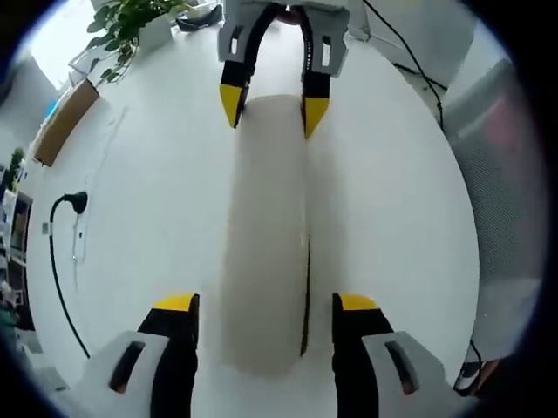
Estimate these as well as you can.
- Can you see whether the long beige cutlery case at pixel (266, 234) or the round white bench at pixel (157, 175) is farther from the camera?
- The round white bench.
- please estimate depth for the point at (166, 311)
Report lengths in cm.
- Approximately 7.2 centimetres.
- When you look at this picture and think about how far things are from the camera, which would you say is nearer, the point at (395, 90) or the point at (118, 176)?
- The point at (118, 176).
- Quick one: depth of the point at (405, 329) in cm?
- Approximately 11.7 centimetres.
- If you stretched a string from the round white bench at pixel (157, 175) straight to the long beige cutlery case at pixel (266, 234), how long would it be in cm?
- Approximately 14.9 centimetres.
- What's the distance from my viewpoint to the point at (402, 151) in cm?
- Approximately 17.4 centimetres.
